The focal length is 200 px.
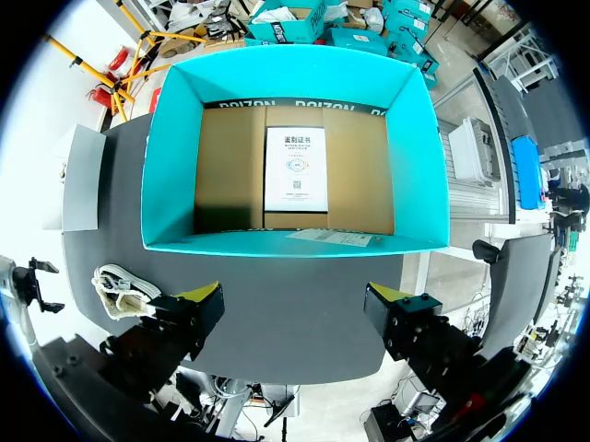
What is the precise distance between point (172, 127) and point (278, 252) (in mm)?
257

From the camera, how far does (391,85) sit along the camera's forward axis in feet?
0.819

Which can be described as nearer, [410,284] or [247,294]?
[247,294]

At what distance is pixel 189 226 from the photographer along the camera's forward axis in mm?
318

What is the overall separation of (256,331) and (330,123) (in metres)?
0.445

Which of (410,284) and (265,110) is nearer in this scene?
(265,110)

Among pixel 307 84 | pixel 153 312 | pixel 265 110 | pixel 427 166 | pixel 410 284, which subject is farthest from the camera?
pixel 410 284

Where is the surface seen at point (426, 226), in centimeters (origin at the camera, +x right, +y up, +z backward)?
(19.5, -1.1, -24.5)

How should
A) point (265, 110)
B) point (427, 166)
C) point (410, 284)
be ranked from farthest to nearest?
point (410, 284) → point (265, 110) → point (427, 166)

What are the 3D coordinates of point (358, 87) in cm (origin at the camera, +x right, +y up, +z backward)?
(10.8, 23.2, -27.3)

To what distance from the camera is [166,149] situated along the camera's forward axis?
232 mm

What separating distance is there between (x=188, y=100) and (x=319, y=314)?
478mm

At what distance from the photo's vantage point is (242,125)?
342mm

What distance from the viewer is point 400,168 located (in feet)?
1.023

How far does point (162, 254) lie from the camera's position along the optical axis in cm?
34.7

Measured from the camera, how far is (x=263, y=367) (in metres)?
0.354

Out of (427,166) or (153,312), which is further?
(427,166)

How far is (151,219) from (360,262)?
0.358 metres

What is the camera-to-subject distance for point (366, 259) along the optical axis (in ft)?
1.154

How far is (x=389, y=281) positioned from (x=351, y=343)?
163mm

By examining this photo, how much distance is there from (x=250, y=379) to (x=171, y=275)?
32.1 centimetres

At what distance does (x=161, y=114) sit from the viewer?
20.1cm

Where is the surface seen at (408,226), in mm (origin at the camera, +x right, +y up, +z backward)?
(193, -13, -294)
